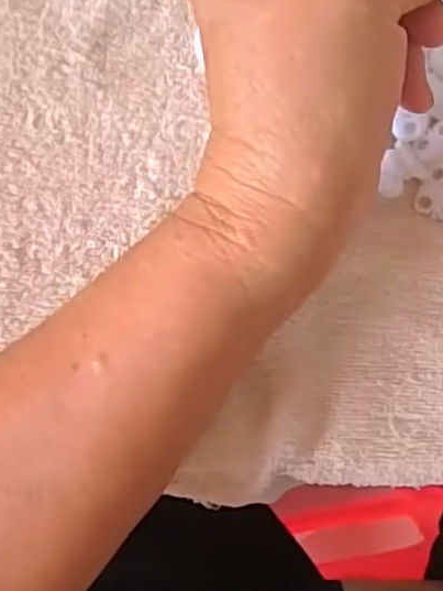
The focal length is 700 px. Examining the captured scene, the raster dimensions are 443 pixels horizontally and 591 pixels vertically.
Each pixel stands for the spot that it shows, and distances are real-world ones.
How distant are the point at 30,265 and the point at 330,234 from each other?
13.8 cm

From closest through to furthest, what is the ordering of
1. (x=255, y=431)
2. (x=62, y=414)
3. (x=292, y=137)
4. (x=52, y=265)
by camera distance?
1. (x=292, y=137)
2. (x=62, y=414)
3. (x=255, y=431)
4. (x=52, y=265)

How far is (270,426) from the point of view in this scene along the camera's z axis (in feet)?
0.84

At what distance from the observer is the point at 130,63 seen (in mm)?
309

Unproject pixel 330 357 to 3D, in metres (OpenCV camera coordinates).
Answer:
(0.042, 0.024, 0.265)

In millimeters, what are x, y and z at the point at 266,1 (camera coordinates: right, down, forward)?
(12, -74, 181)

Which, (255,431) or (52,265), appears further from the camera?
(52,265)

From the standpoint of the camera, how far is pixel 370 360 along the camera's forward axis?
26.4 centimetres

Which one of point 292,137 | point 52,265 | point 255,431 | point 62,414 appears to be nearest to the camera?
point 292,137

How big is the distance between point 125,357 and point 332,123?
0.09 meters

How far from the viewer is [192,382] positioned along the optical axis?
0.21 meters

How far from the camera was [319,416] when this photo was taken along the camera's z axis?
25.9 centimetres

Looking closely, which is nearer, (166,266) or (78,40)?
(166,266)

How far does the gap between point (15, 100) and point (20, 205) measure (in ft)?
0.15

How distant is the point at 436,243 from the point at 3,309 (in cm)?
17.2

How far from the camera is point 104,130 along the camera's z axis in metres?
0.30

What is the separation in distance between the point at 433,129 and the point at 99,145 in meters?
0.14

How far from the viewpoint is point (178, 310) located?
199 millimetres

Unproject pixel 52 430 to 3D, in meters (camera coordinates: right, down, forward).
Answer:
(-0.048, 0.039, 0.207)

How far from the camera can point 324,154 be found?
184 mm

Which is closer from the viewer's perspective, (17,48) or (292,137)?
(292,137)

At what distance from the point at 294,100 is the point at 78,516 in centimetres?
13.5

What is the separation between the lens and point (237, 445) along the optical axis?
264 mm
